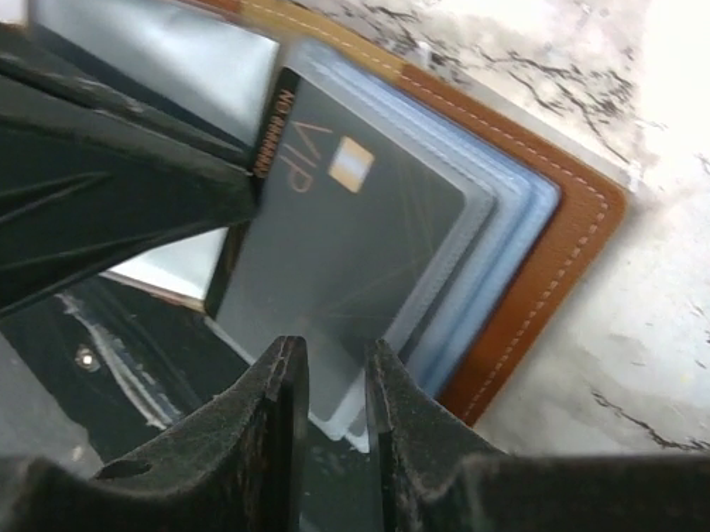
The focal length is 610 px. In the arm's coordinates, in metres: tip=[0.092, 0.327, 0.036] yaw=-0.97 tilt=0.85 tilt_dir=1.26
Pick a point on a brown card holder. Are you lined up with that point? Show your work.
Brown card holder: pixel (587, 219)
Where the gripper would land if lowered straight down: (360, 338)
Offset right in the image: about 0.053 m
Offset up in the image: about 0.034 m
Image right, in the arm's axes = (cos(yaw), sin(yaw)) = (cos(-0.97), sin(-0.97)) = (0.565, -0.825)
Image up, in the arm's axes = (-sin(yaw), cos(yaw)) = (0.825, 0.565)
Move = offset right * image right + offset up * image up = 0.053 * (0.565, -0.825) + 0.034 * (0.825, 0.565) = (0.058, -0.025) m
New position = tip + move = (0.092, 0.327) + (0.058, -0.025) = (0.150, 0.302) m
Distance to move = sqrt(0.058^2 + (-0.025)^2) = 0.063 m
Lined up (within 0.02 m)? 0.063 >= 0.02, so no
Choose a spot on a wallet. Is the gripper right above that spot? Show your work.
Wallet: pixel (259, 21)
Where the gripper would land if lowered straight down: (360, 338)
Offset right in the image: about -0.021 m
Offset up in the image: about 0.077 m
Image right, in the arm's axes = (cos(yaw), sin(yaw)) = (cos(-0.97), sin(-0.97)) = (0.565, -0.825)
Image up, in the arm's axes = (-sin(yaw), cos(yaw)) = (0.825, 0.565)
Move = offset right * image right + offset up * image up = -0.021 * (0.565, -0.825) + 0.077 * (0.825, 0.565) = (0.052, 0.061) m
New position = tip + move = (0.092, 0.327) + (0.052, 0.061) = (0.144, 0.388) m
Distance to move = sqrt(0.052^2 + 0.061^2) = 0.080 m
Lined up (within 0.02 m)? 0.080 >= 0.02, so no
